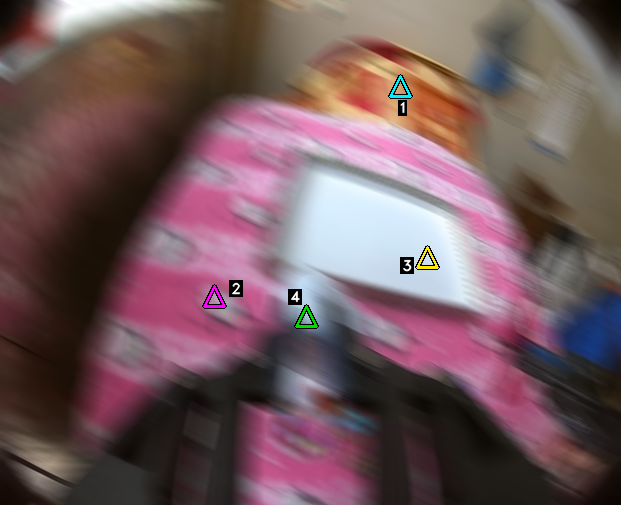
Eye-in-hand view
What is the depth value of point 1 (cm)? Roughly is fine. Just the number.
53
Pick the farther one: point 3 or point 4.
point 3
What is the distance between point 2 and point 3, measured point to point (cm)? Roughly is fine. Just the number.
32
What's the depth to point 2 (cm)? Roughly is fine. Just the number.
24
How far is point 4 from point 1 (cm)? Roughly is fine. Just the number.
72
